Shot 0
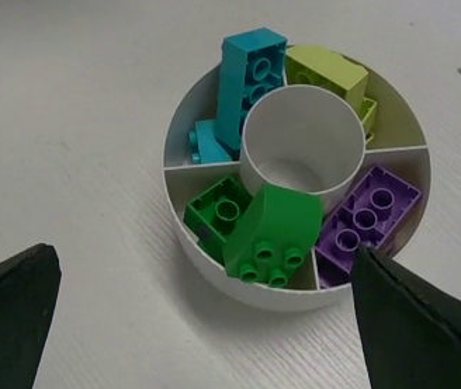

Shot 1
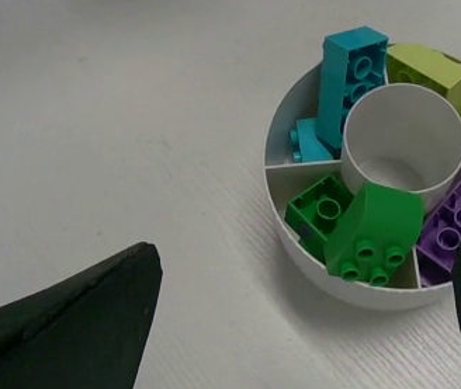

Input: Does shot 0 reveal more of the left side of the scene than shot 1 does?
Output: No.
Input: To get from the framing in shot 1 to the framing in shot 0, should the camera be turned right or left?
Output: Right.
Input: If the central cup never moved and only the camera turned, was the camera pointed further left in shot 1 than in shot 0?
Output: Yes.
